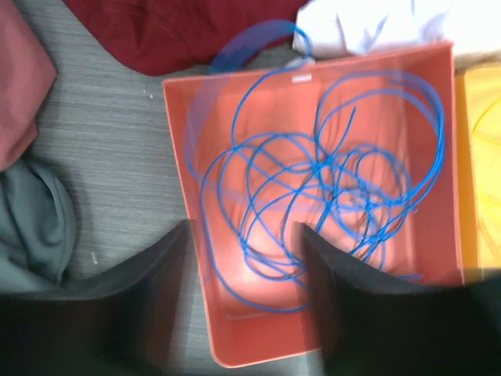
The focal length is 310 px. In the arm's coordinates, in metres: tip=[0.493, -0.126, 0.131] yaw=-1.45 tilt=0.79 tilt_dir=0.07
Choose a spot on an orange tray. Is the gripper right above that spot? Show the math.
Orange tray: at (247, 336)
Spot straight below the gripper: (238, 200)
Gap right in the image ≈ 0.006 m
Gap up in the image ≈ -0.107 m
Image right, in the arm's axes = (cos(yaw), sin(yaw)) = (cos(-1.45), sin(-1.45)) = (0.121, -0.993)
Image up, in the arm's axes = (-sin(yaw), cos(yaw)) = (0.993, 0.121)
Move = gap right × image right + gap up × image up = 0.006 × (0.121, -0.993) + (-0.107) × (0.993, 0.121) = (-0.106, -0.019) m
Target = tip + move = (0.493, -0.126) + (-0.106, -0.019) = (0.387, -0.145) m
Length of the move = √((-0.106)² + (-0.019)²) = 0.108 m
Lined up (within 0.02 m)? 0.108 ≥ 0.02, so no
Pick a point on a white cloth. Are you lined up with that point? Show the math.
White cloth: at (341, 27)
Spot straight below the gripper: (238, 200)
Gap right in the image ≈ 0.069 m
Gap up in the image ≈ 0.124 m
Image right, in the arm's axes = (cos(yaw), sin(yaw)) = (cos(-1.45), sin(-1.45)) = (0.121, -0.993)
Image up, in the arm's axes = (-sin(yaw), cos(yaw)) = (0.993, 0.121)
Move = gap right × image right + gap up × image up = 0.069 × (0.121, -0.993) + 0.124 × (0.993, 0.121) = (0.131, -0.054) m
Target = tip + move = (0.493, -0.126) + (0.131, -0.054) = (0.624, -0.180) m
Length of the move = √(0.131² + (-0.054)²) = 0.142 m
Lined up (within 0.02 m)? 0.142 ≥ 0.02, so no
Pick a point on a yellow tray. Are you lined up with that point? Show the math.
Yellow tray: at (479, 85)
Spot straight below the gripper: (238, 200)
Gap right in the image ≈ 0.200 m
Gap up in the image ≈ 0.096 m
Image right, in the arm's axes = (cos(yaw), sin(yaw)) = (cos(-1.45), sin(-1.45)) = (0.121, -0.993)
Image up, in the arm's axes = (-sin(yaw), cos(yaw)) = (0.993, 0.121)
Move = gap right × image right + gap up × image up = 0.200 × (0.121, -0.993) + 0.096 × (0.993, 0.121) = (0.120, -0.187) m
Target = tip + move = (0.493, -0.126) + (0.120, -0.187) = (0.613, -0.313) m
Length of the move = √(0.120² + (-0.187)²) = 0.222 m
Lined up (within 0.02 m)? 0.222 ≥ 0.02, so no
